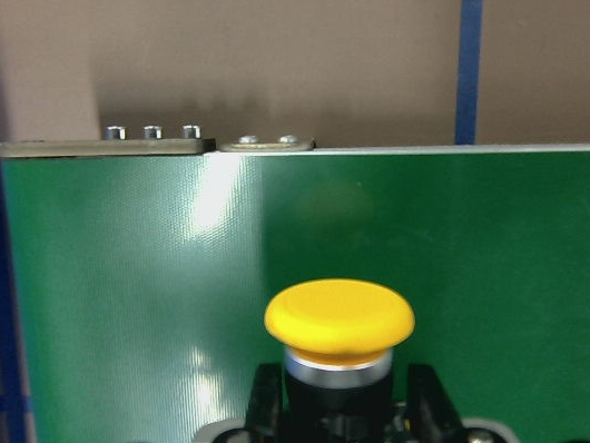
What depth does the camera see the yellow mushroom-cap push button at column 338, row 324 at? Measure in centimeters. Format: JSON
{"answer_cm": 13.2}
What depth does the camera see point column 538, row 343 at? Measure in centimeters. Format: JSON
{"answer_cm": 19.6}
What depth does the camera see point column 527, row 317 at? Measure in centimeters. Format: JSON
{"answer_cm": 19.5}
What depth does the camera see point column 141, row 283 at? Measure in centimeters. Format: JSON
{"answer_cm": 20.1}
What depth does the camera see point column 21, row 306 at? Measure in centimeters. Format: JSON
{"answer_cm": 20.7}
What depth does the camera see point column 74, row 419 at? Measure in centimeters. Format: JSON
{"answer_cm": 21.4}
